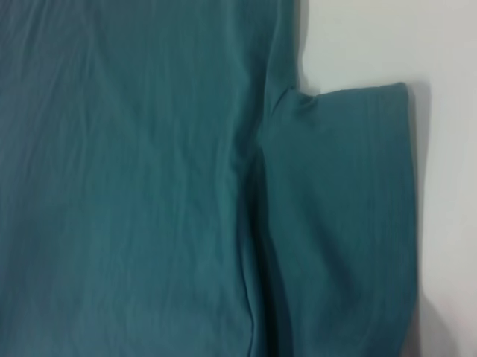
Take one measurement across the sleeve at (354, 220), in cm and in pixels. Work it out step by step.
Real size ≈ 9.0 cm
Opposite edges: (258, 224), (414, 219)
Size in pixels = sqrt((414 - 258)^2 + (224 - 219)^2) = 156 px
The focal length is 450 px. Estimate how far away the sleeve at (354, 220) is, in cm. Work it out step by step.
Depth = focal length * real size / size in pixels = 450 * 9.0 / 156 = 26.0 cm
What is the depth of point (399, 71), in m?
0.247
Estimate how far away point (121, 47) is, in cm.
43.6
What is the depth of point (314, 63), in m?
0.284
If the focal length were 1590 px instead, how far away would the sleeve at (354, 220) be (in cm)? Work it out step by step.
Depth = focal length * real size / size in pixels = 1590 * 9.0 / 156 = 91.7 cm
